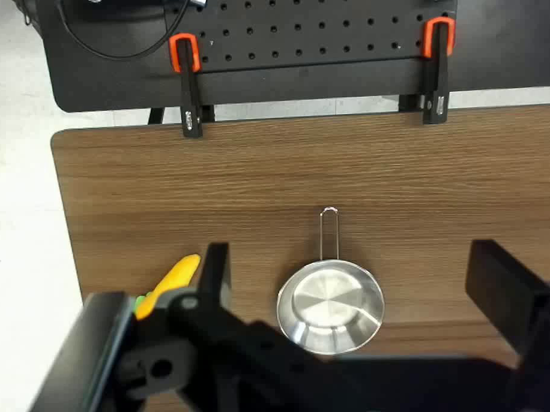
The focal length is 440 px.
Ranking the spot at pixel (483, 324) and the spot at pixel (338, 70) by depth, the farther comes out as the spot at pixel (483, 324).
Measured from the camera, the spot at pixel (233, 380) is 9.3 centimetres away.
From the lens, the spot at pixel (386, 68) is about 48.3 centimetres away.
Seen from the camera, the spot at pixel (80, 366) lies at a depth of 9.0 centimetres.
distance from the spot at pixel (338, 70) to the spot at pixel (80, 366) is roughly 45.0 centimetres
The z-distance from the camera to the spot at pixel (338, 220) is 55.4 centimetres.
The segment joining the spot at pixel (386, 68) and the spot at pixel (167, 83) has a length of 24.4 centimetres.
Relative to the camera, the spot at pixel (167, 83) sits at a depth of 49.7 centimetres.
